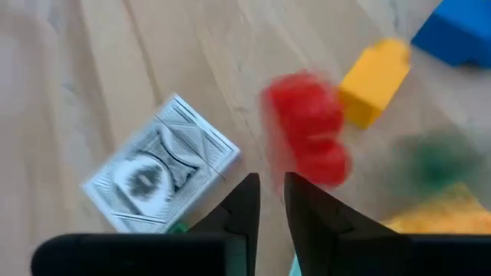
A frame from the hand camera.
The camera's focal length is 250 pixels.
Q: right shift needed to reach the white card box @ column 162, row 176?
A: no
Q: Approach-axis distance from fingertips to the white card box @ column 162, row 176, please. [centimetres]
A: 4.7
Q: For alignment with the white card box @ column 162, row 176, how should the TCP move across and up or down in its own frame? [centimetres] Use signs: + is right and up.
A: -6.6, -2.4
